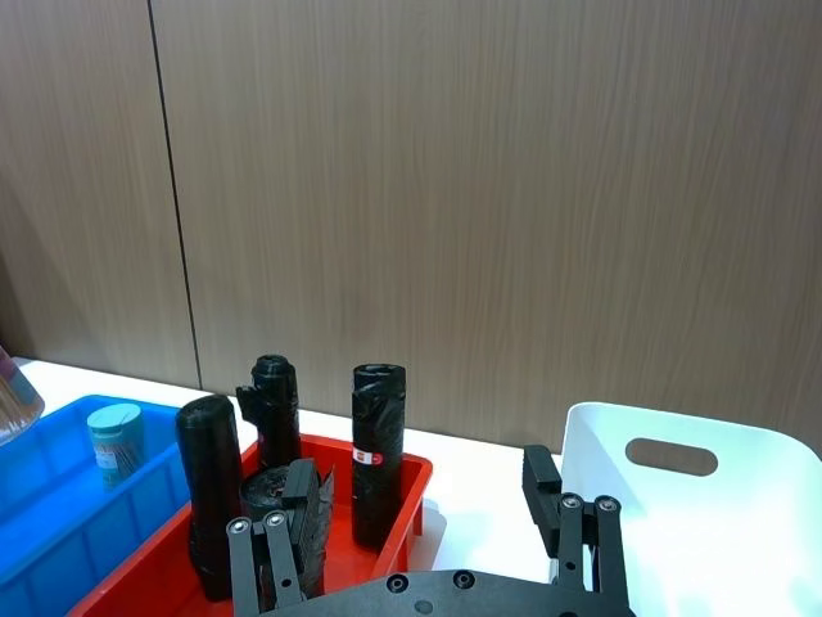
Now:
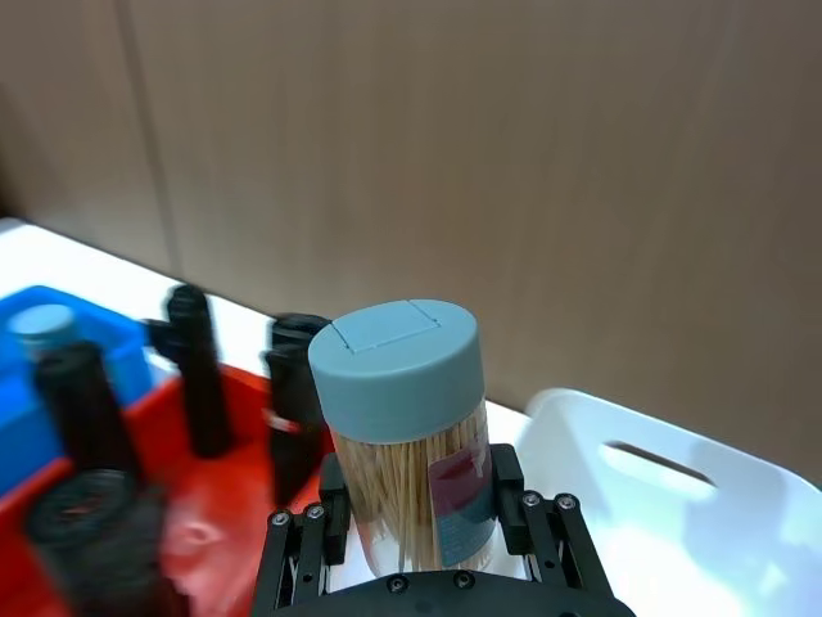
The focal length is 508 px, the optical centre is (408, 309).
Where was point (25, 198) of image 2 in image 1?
[33, 335]
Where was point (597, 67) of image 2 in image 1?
[564, 166]
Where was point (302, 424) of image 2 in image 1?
[385, 456]
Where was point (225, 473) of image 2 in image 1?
hidden
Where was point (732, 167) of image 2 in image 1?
[668, 221]
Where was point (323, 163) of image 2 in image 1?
[351, 262]
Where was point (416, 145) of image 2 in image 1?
[432, 237]
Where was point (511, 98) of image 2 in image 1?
[504, 193]
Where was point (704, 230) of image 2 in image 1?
[659, 268]
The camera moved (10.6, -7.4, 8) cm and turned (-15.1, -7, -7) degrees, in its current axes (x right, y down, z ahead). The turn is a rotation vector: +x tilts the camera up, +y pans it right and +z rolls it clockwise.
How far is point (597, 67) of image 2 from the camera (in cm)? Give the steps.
Same point in image 1: (564, 166)
Lens distortion: small
With the camera's turn undone = (564, 166) rotated by (15.1, 7, 7) degrees = (687, 23)
Parallax in x = 687 - 597 = 90 px
Pixels from centre = 687 - 408 = 279 px
Depth = (focal length * move right - pixels from centre * move ahead) / parallax = (508 * 10.6 - 279 * 8) / 90 = (5384.8 - 2232) / 90 = 3152.8 / 90 = 35.0 cm
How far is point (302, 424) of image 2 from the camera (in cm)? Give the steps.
Same point in image 1: (385, 456)
Lens distortion: small
With the camera's turn undone = (385, 456) rotated by (15.1, 7, 7) degrees = (438, 318)
Parallax in x = 438 - 302 = 136 px
Pixels from centre = 438 - 408 = 30 px
Depth = (focal length * move right - pixels from centre * move ahead) / parallax = (508 * 10.6 - 30 * 8) / 136 = (5384.8 - 240) / 136 = 5144.8 / 136 = 37.8 cm
